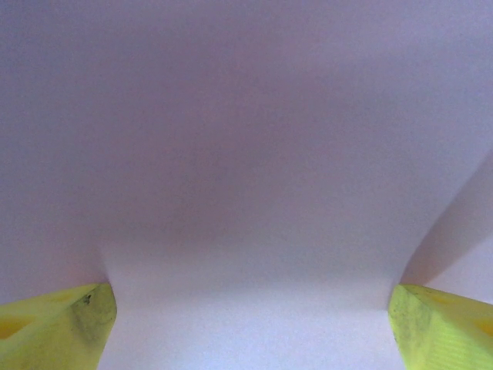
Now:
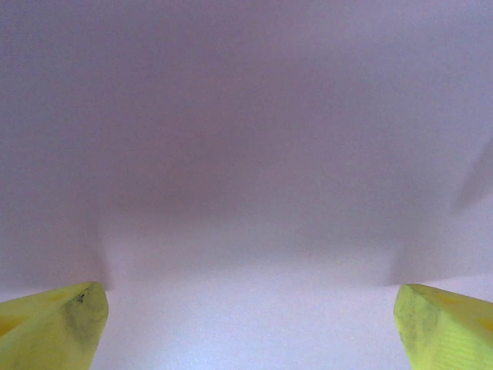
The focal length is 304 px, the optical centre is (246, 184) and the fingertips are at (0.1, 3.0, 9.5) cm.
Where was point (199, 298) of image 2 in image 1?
[205, 322]
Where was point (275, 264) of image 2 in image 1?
[285, 288]
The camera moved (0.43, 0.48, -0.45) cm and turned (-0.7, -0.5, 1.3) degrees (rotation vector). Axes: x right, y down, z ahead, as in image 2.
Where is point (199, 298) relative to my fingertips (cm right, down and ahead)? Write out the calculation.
In image 1: (205, 322)
Lens distortion: small
Without the rotation = (205, 322) rotated by (0.7, 0.5, -1.3) degrees = (211, 318)
Disparity in y = 318 - 298 = 20 px
Pixels from centre = 318 - 184 = 134 px
Depth = (focal length * move down - pixels from centre * move ahead) / disparity = (304 * 0.48 - 134 * (-0.45)) / 20 = (145.92 - (-60.3)) / 20 = 206.22 / 20 = 10.3 cm
Right of the camera = (x - centre x) * depth / focal length = (199 - 246) * 10.3 / 304 = -1.6 cm
Down from the camera = (y - centre y) * depth / focal length = (298 - 184) * 10.3 / 304 = 3.9 cm
Offset = (right, down, depth) - fingertips = (-1.6, 3.9, 10.3) - (0.1, 3.0, 9.5) = (-1.7, 0.9, 0.8) cm
Would closing now pinch that exact spot? maybe
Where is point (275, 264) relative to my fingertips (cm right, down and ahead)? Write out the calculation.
In image 1: (285, 288)
Lens distortion: small
Without the rotation = (285, 288) rotated by (0.7, 0.5, -1.3) degrees = (290, 283)
Disparity in y = 283 - 264 = 19 px
Pixels from centre = 283 - 184 = 99 px
Depth = (focal length * move down - pixels from centre * move ahead) / disparity = (304 * 0.48 - 99 * (-0.45)) / 19 = (145.92 - (-44.55)) / 19 = 190.47 / 19 = 10.0 cm
Right of the camera = (x - centre x) * depth / focal length = (275 - 246) * 10.0 / 304 = 1.0 cm
Down from the camera = (y - centre y) * depth / focal length = (264 - 184) * 10.0 / 304 = 2.6 cm
Offset = (right, down, depth) - fingertips = (1.0, 2.6, 10.0) - (0.1, 3.0, 9.5) = (0.9, -0.4, 0.5) cm
Would closing now pinch that exact spot? maybe
